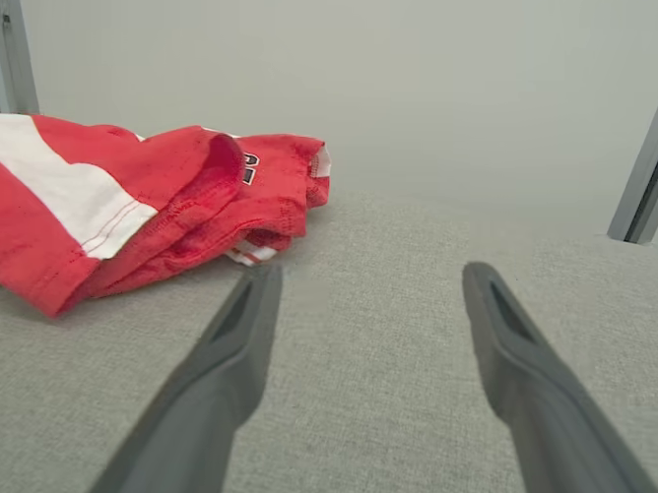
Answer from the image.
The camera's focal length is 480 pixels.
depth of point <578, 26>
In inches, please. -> Close to 23.0in.
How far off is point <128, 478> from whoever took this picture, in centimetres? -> Looks like 6.4cm.
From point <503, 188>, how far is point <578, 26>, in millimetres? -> roughly 241mm
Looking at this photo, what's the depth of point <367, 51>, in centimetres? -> Approximately 67.8cm.
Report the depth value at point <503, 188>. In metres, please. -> That's 0.709m.
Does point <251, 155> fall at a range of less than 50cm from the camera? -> yes
